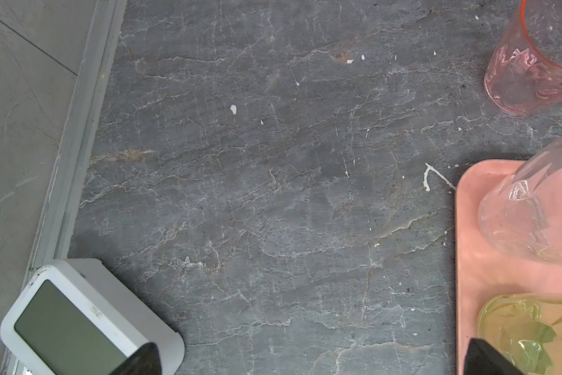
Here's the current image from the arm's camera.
From the tips of the fingers, how far is it to the tray at [491, 273]? Answer: 241 mm
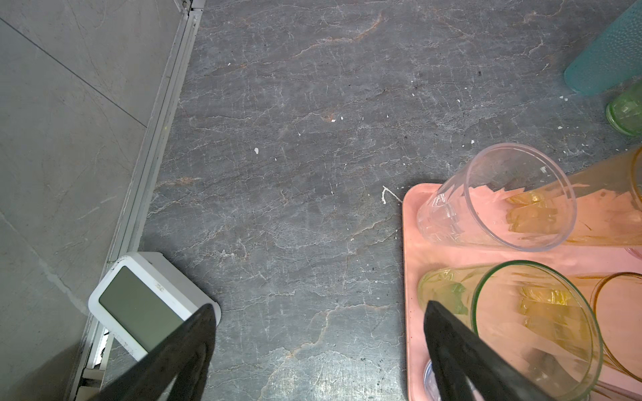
From the tips of the fingers, how far is it to the tray at [426, 256]? Answer: 251 mm
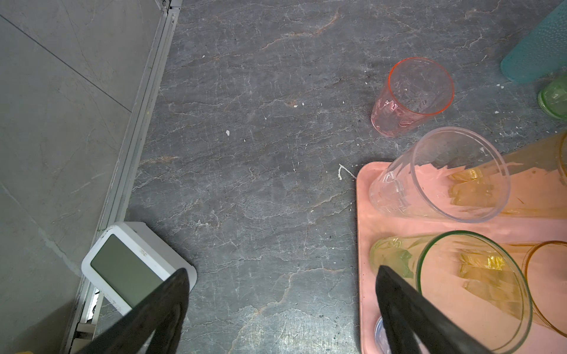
From the tips of the fingers, how far is it to the tray at [379, 226]? Answer: 254 mm
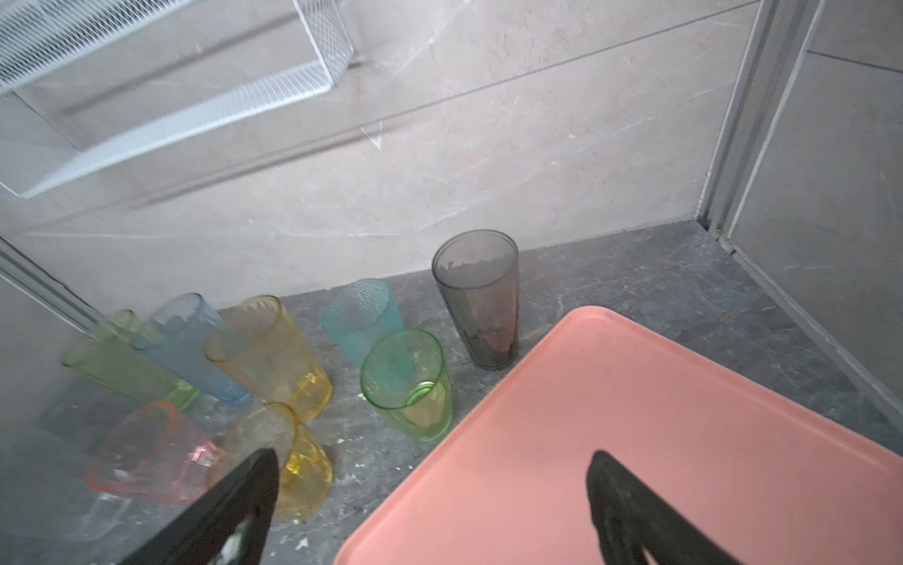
From the tips of the fingers, how far is it to the tray at [791, 491]? Answer: 321 mm
